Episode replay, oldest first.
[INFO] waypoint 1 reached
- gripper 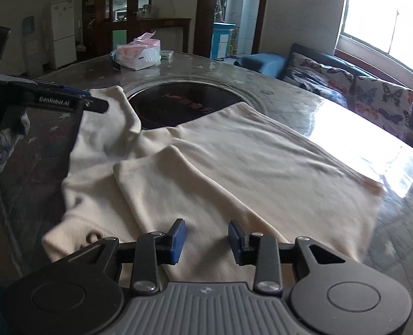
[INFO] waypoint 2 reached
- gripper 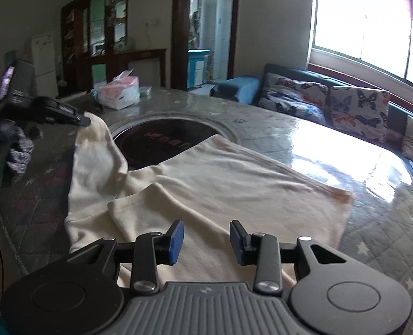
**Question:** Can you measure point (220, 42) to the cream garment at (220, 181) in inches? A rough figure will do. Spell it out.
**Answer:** one hundred seventy-seven inches

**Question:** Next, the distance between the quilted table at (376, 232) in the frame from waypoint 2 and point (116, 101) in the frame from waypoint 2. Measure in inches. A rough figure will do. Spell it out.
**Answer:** twenty-seven inches

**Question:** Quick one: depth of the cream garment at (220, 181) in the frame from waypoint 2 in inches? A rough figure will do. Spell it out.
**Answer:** twelve inches

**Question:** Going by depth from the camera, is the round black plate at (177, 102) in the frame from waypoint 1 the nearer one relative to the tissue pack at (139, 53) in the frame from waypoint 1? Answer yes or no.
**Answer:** yes

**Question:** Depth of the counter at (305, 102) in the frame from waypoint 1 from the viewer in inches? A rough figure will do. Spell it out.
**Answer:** eighteen inches

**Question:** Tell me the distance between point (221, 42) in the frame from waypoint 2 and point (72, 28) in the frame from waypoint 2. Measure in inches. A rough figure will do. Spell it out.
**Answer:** one hundred twenty-six inches

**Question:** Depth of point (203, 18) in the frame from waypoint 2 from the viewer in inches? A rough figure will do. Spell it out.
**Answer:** one hundred forty inches

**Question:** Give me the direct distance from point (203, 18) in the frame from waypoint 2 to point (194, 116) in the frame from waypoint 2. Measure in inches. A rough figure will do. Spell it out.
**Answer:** one hundred sixty-six inches

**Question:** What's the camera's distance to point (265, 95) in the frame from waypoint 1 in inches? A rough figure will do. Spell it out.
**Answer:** seventeen inches

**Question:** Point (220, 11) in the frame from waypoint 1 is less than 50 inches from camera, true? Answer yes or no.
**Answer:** no

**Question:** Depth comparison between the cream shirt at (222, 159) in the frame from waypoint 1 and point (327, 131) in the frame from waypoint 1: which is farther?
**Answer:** point (327, 131) in the frame from waypoint 1

